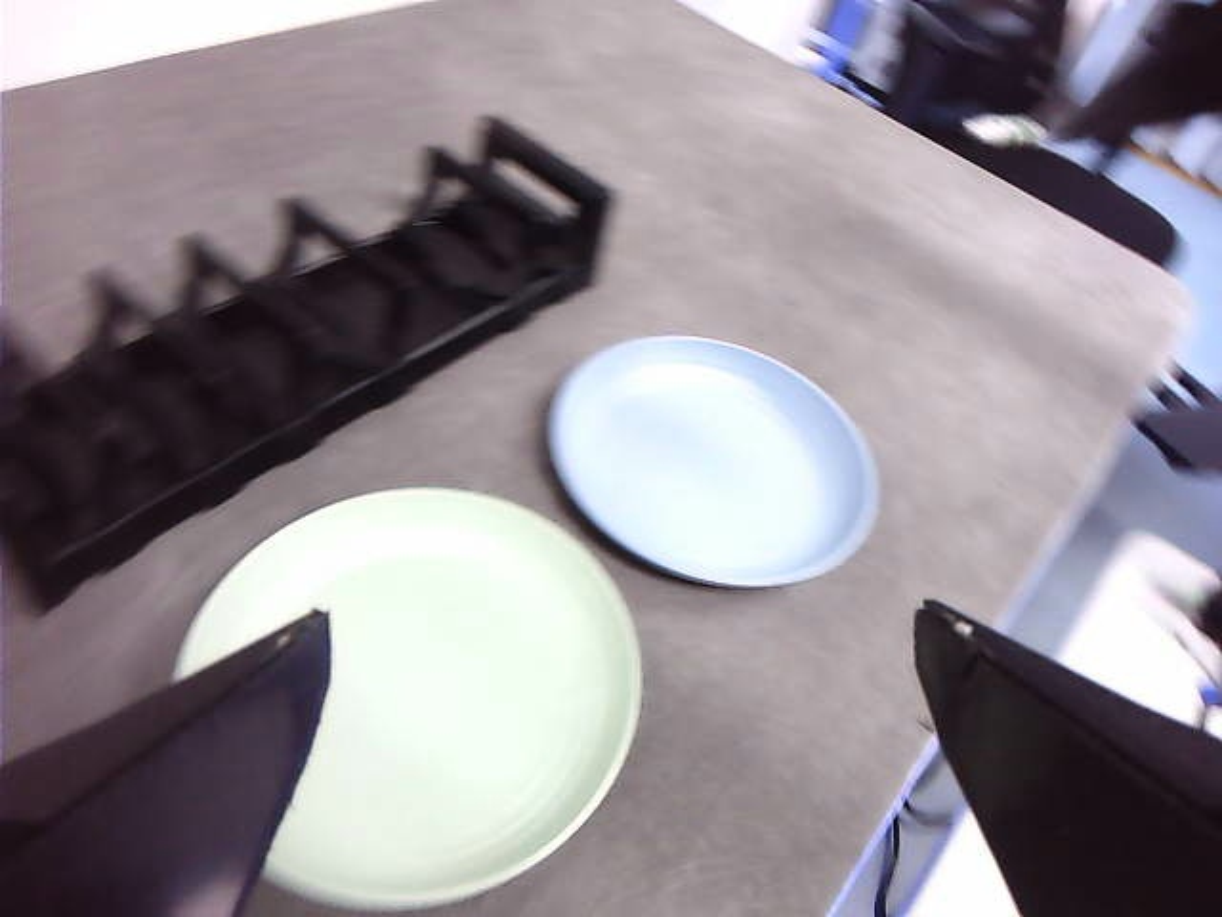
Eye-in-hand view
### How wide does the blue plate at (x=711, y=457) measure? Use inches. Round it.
around 8 inches

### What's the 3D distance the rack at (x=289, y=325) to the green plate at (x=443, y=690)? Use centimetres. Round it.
around 20 centimetres

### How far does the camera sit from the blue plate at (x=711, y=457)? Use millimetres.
around 550 millimetres

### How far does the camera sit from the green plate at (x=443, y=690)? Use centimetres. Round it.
around 41 centimetres

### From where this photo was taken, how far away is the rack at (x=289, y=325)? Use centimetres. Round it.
around 45 centimetres

